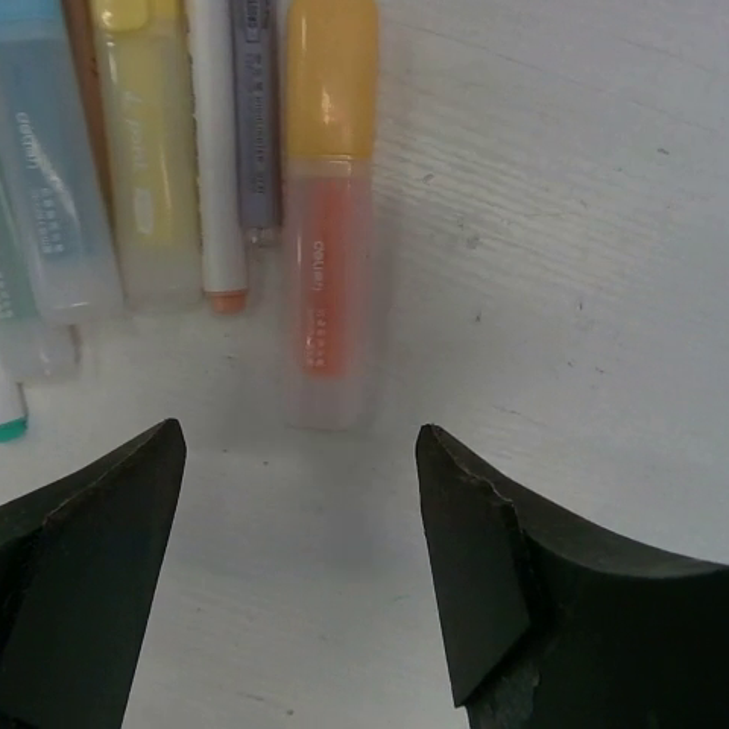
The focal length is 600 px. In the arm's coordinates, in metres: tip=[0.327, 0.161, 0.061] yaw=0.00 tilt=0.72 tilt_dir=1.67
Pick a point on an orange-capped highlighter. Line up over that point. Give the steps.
Orange-capped highlighter: at (331, 34)
Where the gripper would land: (315, 403)
Error right in the image ≈ 0.006 m
Error up in the image ≈ 0.102 m
Image right, in the arm's axes = (cos(yaw), sin(yaw)) = (cos(0.00), sin(0.00)) = (1.000, 0.000)
Image up, in the arm's axes = (-sin(yaw), cos(yaw)) = (0.000, 1.000)
Move = error right * image right + error up * image up = 0.006 * (1.000, 0.000) + 0.102 * (0.000, 1.000) = (0.006, 0.102) m
New position = tip + move = (0.327, 0.161) + (0.006, 0.102) = (0.333, 0.263) m
Length of the move = sqrt(0.006^2 + 0.102^2) = 0.102 m
Lined up before the move (within 0.02 m)? 0.102 >= 0.02, so no
